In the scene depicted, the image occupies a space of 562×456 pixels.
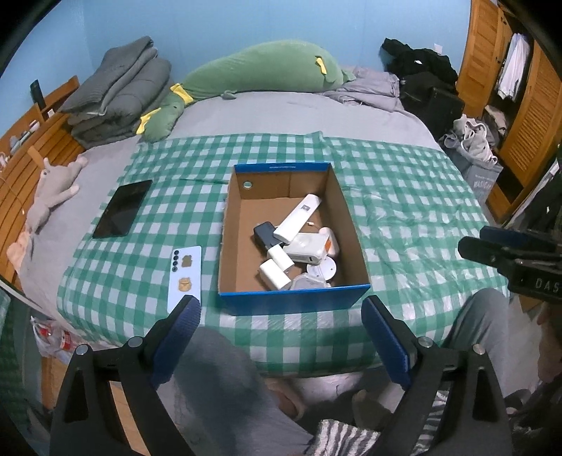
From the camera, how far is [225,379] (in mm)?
250

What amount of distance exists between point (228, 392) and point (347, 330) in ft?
0.79

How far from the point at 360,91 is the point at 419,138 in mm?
415

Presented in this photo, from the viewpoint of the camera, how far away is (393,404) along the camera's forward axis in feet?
1.89

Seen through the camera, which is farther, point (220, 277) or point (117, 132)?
point (117, 132)

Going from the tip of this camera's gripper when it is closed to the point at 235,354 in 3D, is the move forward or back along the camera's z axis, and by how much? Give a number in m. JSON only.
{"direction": "forward", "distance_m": 0.179}

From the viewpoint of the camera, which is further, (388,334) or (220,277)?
(220,277)

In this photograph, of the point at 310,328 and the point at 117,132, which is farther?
the point at 117,132

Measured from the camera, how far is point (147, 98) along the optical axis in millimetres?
786

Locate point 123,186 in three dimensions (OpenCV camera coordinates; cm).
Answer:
(-57.4, -18.3, 63.2)

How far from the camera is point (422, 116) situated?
2.783ft

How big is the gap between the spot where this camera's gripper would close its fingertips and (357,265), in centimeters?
26.0

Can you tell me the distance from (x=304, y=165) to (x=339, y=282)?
0.27 m

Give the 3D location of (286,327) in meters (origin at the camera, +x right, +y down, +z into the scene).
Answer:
(0.013, 0.167, 0.372)

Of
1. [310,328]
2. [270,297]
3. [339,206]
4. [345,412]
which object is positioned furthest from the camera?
[345,412]

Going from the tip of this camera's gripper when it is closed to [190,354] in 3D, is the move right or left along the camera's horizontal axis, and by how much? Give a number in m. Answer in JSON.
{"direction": "left", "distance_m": 0.130}

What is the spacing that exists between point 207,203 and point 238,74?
81.5 centimetres

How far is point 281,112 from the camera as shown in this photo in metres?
0.84

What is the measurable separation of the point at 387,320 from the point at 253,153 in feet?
2.21

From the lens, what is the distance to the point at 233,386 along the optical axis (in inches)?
9.66

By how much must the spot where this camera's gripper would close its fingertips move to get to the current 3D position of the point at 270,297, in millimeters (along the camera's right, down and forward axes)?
(-13, 54, 177)

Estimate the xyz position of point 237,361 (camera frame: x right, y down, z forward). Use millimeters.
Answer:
(-65, 195, 293)

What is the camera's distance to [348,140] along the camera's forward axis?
71.7 cm

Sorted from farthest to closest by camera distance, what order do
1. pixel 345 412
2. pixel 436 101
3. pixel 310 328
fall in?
pixel 436 101 → pixel 345 412 → pixel 310 328

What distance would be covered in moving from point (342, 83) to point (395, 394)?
1.52m

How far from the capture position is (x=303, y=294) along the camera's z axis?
1.011ft

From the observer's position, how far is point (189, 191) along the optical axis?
58.4 centimetres
